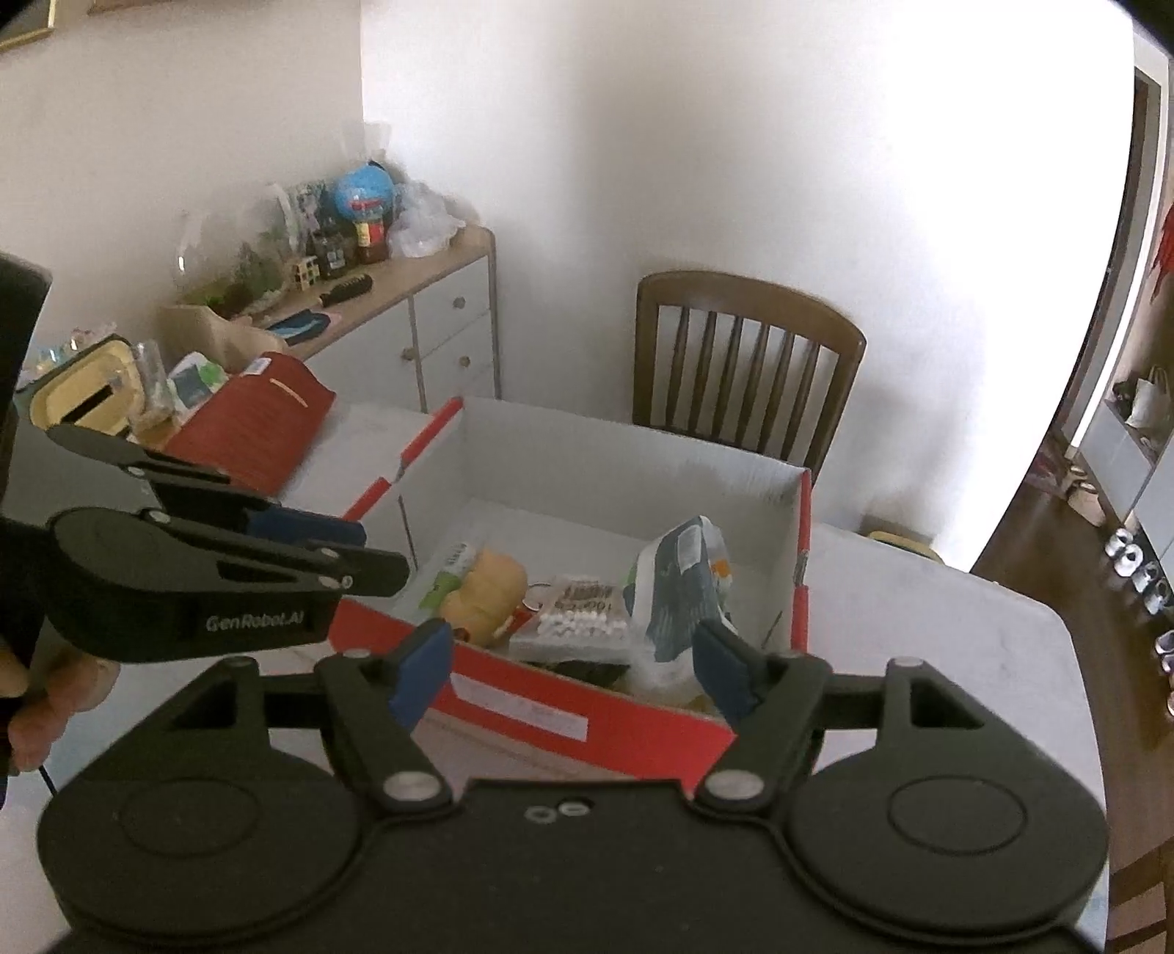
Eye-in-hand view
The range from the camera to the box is 45.0cm.
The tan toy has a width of 3.8cm.
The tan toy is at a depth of 35.3cm.
